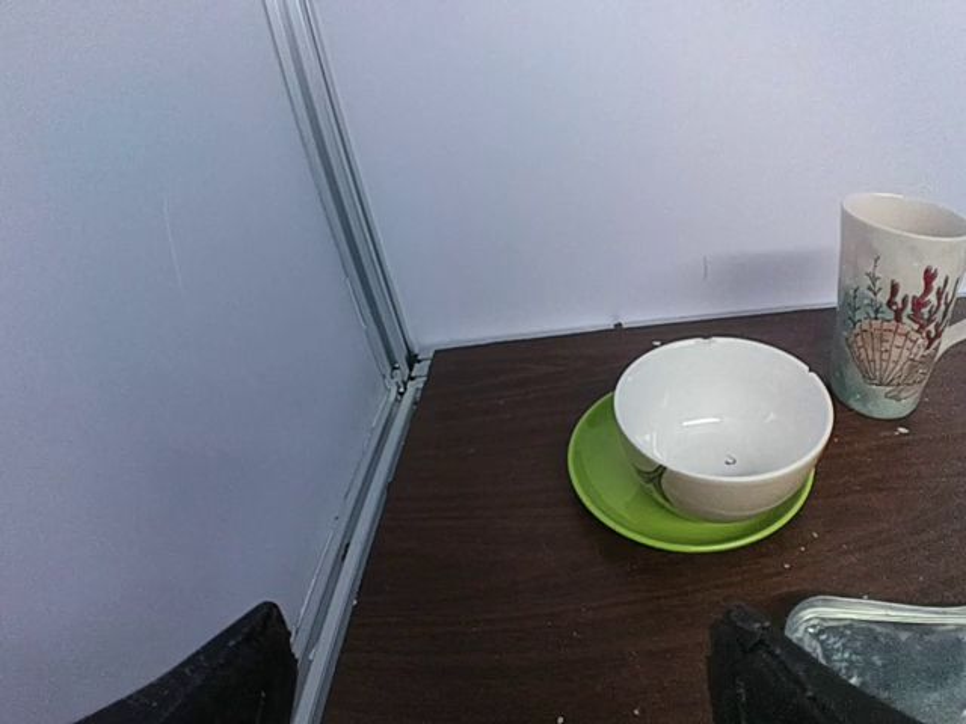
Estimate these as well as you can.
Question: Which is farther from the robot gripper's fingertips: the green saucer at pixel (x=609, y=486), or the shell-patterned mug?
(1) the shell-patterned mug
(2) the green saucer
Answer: 1

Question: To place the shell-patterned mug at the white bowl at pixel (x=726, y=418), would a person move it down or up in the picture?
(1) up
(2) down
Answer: 2

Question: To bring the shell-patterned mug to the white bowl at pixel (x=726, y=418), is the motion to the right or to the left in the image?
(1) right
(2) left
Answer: 2

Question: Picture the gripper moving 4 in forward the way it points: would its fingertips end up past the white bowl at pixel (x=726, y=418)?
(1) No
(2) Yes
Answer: 1

